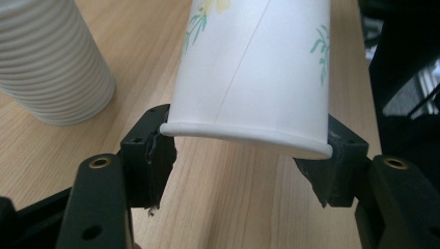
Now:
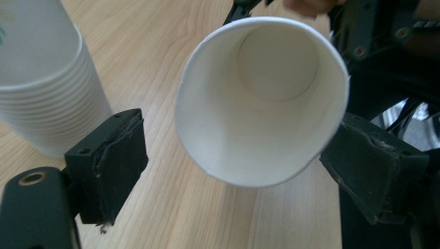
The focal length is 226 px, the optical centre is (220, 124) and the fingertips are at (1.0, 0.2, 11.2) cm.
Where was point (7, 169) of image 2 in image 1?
[8, 138]
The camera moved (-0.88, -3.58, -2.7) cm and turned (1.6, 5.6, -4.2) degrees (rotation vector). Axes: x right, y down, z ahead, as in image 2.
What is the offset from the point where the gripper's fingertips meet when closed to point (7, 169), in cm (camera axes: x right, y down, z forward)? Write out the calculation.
Same point in image 1: (8, 138)
Lens distortion: small
With the camera's turn undone = (8, 138) rotated by (-1.6, -5.6, 4.2) degrees = (-39, 128)
Disparity in x = -39 − 7 = -46 px
Pixels from centre = -39 − 220 = -259 px
Depth = (focal length × move right − pixels from centre × move ahead) ÷ disparity = (226 × (-0.88) − (-259) × (-2.7)) ÷ (-46) = (-198.88 − 699.3) ÷ (-46) = -898.18 ÷ (-46) = 19.5 cm
Right of the camera = (x − centre x) × depth ÷ focal length = (7 − 220) × 19.5 ÷ 226 = -18.4 cm
Down from the camera = (y − centre y) × depth ÷ focal length = (169 − 124) × 19.5 ÷ 226 = 3.9 cm
Offset = (right, down, depth) − fingertips = (-18.4, 3.9, 19.5) − (1.0, 0.2, 11.2) = (-19.4, 3.7, 8.3) cm
Between the fingers? no
